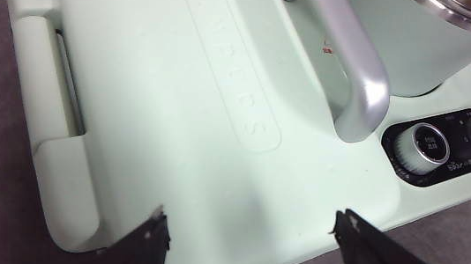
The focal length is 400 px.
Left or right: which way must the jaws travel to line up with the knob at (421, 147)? Right.
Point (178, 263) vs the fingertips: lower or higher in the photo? Lower.
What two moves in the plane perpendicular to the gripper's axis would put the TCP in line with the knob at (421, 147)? Right 11.5 centimeters, down 4.0 centimeters.
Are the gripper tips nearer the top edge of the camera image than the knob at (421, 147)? No.
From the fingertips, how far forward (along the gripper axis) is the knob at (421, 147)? 15.3 centimeters.
